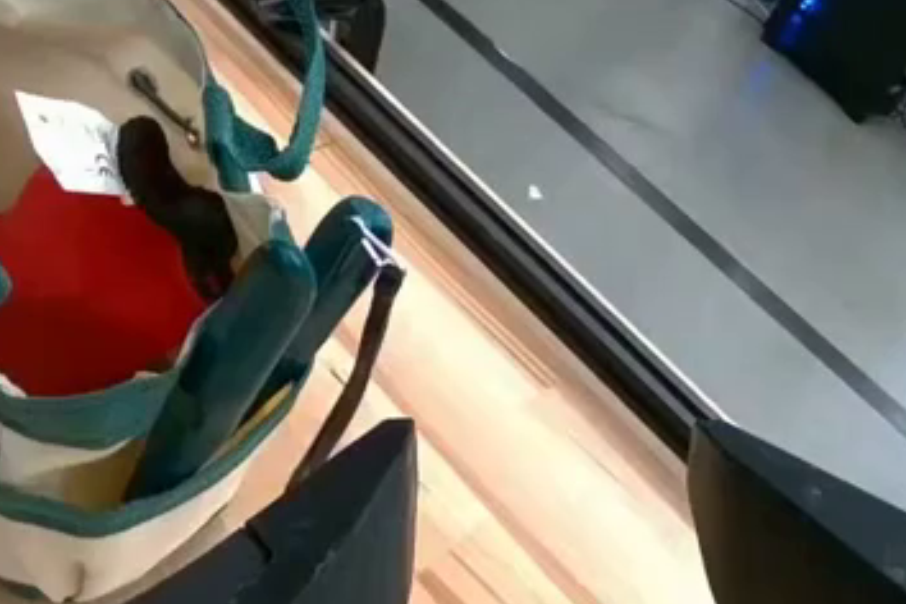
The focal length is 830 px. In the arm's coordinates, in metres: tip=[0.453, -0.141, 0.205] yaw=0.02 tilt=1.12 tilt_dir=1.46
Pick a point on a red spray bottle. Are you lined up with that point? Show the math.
Red spray bottle: pixel (78, 295)
Where the gripper would land if lowered vertically: below the image
Offset right in the image ≈ -0.106 m
Offset up in the image ≈ 0.107 m
Image right, in the arm's axes = (cos(yaw), sin(yaw)) = (cos(0.02), sin(0.02)) = (1.000, 0.020)
Image up, in the arm's axes = (-sin(yaw), cos(yaw)) = (-0.020, 1.000)
Move = offset right × image right + offset up × image up = -0.106 × (1.000, 0.020) + 0.107 × (-0.020, 1.000) = (-0.108, 0.105) m
New position = tip + move = (0.453, -0.141) + (-0.108, 0.105) = (0.345, -0.036) m
Length of the move = √((-0.108)² + 0.105²) = 0.151 m
Lined up (within 0.02 m)? 0.151 ≥ 0.02, so no
